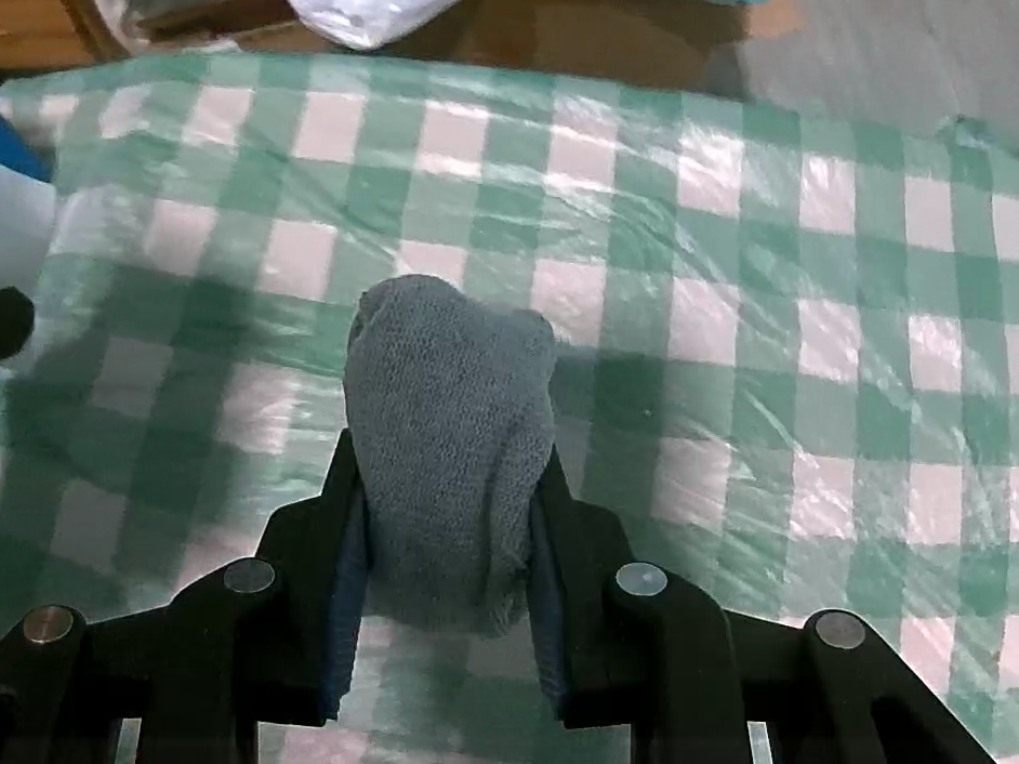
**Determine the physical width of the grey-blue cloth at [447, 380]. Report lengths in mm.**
31 mm

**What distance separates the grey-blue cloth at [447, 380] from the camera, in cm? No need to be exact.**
10 cm

